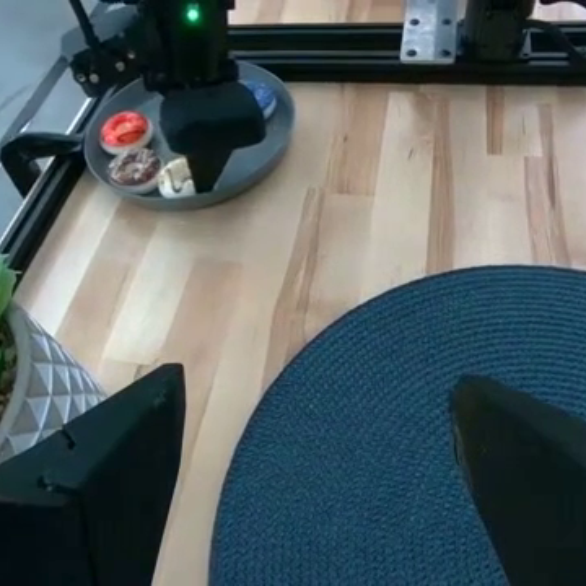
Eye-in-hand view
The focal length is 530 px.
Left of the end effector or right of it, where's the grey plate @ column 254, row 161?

Left.

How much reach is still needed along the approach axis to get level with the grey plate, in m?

Around 0.377 meters.

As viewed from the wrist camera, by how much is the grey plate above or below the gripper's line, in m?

Up: 0.010 meters.

